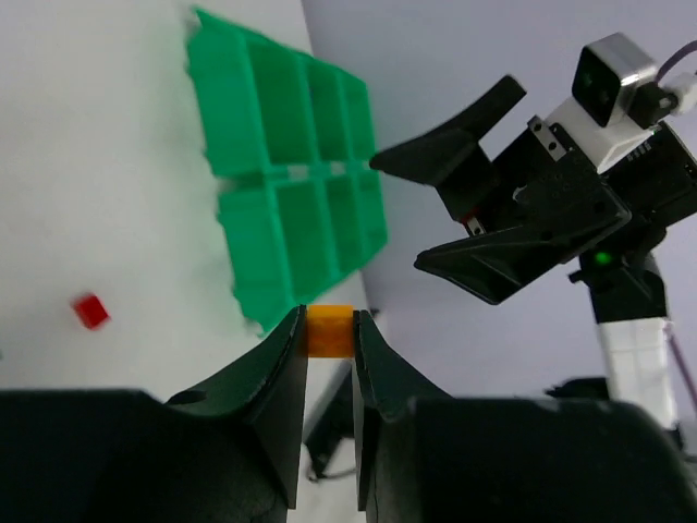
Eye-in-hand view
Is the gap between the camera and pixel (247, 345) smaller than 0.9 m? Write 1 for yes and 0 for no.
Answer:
1
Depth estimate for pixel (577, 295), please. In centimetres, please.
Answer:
About 78.4 cm.
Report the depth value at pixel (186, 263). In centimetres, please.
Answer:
44.6 cm or so.
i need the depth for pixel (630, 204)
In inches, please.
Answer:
I'd estimate 12.8 in.
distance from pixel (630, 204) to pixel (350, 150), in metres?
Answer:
About 0.407 m, straight-line.
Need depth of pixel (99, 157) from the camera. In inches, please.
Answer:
About 14.0 in from the camera.
